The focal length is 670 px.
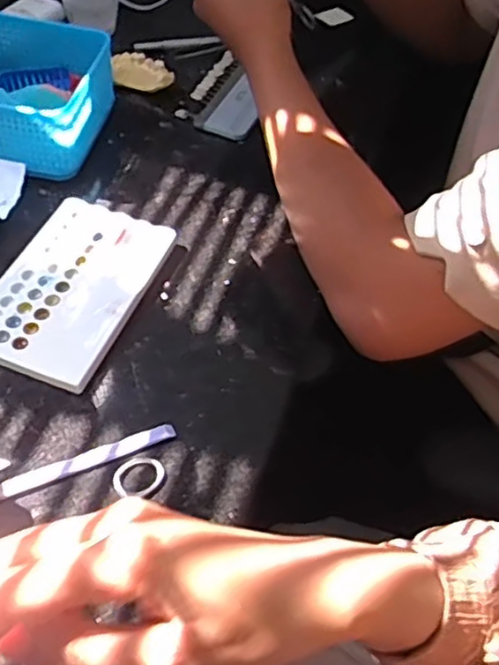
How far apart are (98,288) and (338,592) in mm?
293

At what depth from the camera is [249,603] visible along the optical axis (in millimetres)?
234

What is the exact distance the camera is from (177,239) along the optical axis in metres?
0.532

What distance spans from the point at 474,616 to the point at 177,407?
0.701 ft

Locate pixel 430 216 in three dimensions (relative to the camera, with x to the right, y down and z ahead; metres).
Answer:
(0.117, -0.075, 0.438)

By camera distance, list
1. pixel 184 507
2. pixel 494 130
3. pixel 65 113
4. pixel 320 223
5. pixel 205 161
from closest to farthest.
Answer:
pixel 184 507 < pixel 320 223 < pixel 65 113 < pixel 205 161 < pixel 494 130

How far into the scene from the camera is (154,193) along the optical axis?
0.563 metres

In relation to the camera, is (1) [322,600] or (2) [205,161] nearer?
(1) [322,600]

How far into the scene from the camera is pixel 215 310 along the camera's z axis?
48.6 cm

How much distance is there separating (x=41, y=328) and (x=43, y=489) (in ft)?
0.381

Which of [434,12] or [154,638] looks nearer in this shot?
[154,638]

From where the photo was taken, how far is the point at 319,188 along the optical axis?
482mm

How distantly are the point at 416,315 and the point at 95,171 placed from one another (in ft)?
1.014

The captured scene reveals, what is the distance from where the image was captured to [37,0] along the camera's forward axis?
70.6 cm

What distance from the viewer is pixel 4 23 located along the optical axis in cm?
61.8

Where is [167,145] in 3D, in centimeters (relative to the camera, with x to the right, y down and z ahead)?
(-7.5, -16.8, 60.8)

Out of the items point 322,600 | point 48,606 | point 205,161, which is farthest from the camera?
point 205,161

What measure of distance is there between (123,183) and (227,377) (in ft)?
0.717

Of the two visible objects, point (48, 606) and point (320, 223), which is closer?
point (48, 606)

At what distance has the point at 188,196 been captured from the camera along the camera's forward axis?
56.4 centimetres

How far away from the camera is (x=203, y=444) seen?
416 mm

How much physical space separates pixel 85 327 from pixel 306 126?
0.720 feet

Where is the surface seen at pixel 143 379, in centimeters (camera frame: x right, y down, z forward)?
(-7.1, 3.2, 44.1)
